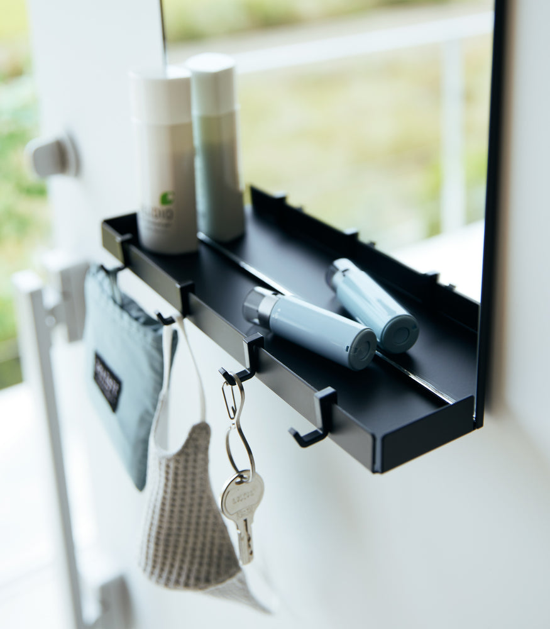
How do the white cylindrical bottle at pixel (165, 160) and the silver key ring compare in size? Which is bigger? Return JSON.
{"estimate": "white cylindrical bottle"}
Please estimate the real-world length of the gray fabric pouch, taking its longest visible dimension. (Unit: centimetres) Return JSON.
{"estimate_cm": 17.8}
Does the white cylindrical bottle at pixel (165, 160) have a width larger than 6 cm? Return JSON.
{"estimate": false}
